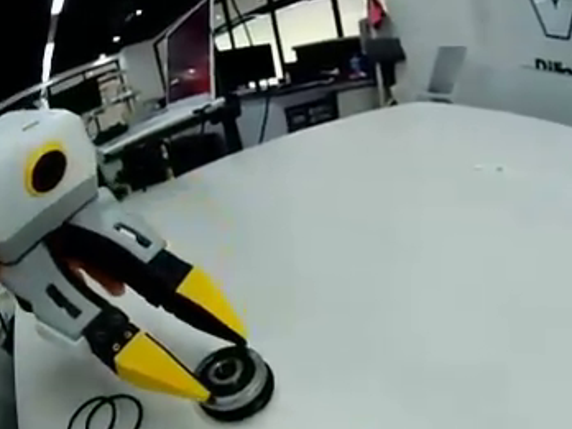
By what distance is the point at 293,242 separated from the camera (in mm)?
319

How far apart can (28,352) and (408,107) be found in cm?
103.7

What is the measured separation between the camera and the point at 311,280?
0.853 feet

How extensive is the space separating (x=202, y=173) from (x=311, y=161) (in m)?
0.202

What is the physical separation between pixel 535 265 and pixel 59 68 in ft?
19.229

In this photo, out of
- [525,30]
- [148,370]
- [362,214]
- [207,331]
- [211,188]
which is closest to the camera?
[148,370]

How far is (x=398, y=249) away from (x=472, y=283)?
0.073 m

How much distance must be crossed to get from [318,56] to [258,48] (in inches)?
21.64

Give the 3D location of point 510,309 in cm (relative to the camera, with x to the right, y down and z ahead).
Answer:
(14.9, 5.7, 19.0)

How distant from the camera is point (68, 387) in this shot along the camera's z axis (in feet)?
0.635

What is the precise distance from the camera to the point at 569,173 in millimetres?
396

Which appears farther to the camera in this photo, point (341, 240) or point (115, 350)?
point (341, 240)

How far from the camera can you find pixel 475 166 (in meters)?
0.440

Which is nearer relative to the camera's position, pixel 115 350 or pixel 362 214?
pixel 115 350

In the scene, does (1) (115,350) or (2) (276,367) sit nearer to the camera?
(1) (115,350)

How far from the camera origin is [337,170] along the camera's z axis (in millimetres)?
490

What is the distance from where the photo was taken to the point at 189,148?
2308mm

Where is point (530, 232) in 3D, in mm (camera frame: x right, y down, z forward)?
(228, 6, 270)

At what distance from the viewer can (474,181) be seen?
39.0 centimetres

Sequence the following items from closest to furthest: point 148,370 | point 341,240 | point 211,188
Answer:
point 148,370 → point 341,240 → point 211,188

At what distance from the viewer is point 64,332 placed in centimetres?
13.9

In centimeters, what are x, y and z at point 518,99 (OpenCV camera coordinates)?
(117.3, -66.6, 145.4)

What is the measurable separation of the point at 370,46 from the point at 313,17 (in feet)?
4.783
